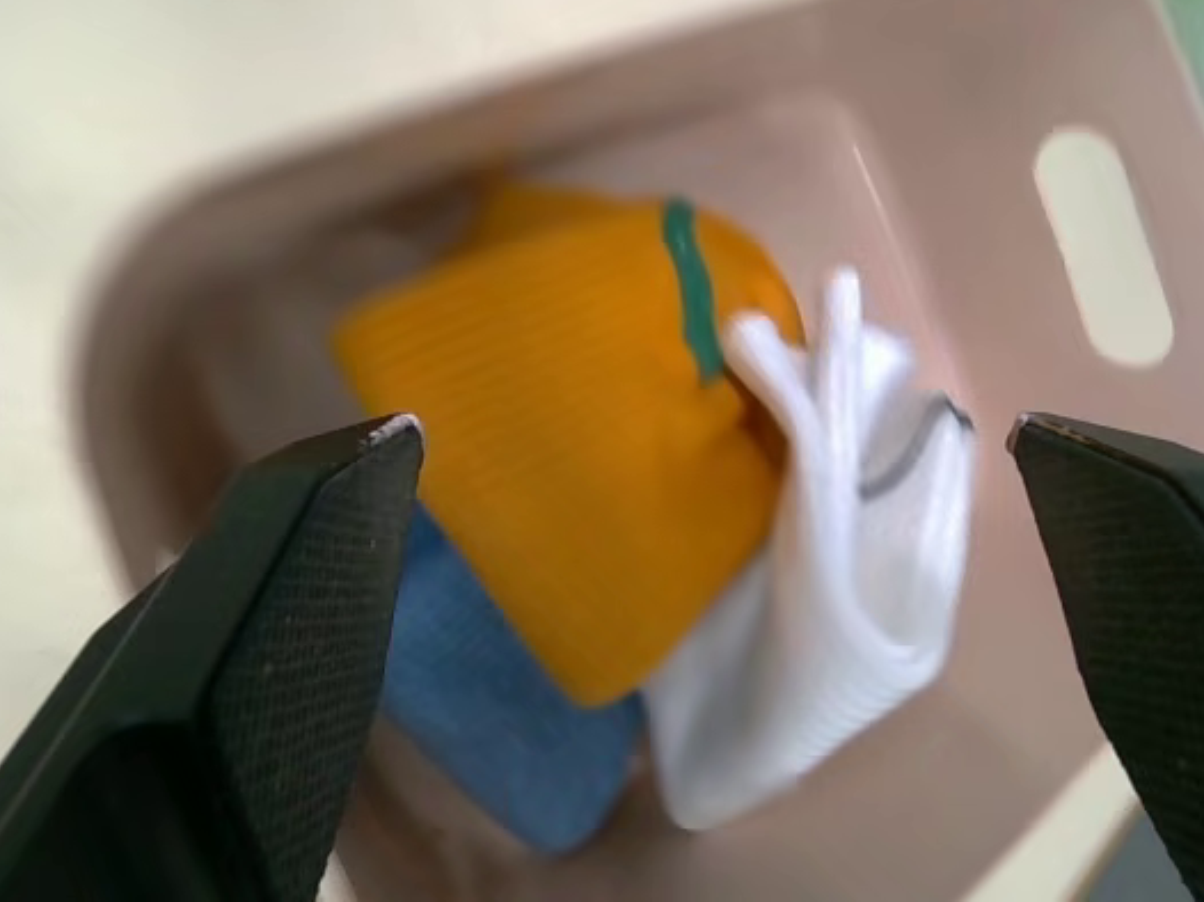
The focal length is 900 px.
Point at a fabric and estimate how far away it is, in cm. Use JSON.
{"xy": [829, 633], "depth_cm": 16.3}
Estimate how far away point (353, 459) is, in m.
0.081
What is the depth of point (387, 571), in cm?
9.1
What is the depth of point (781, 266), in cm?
26.2
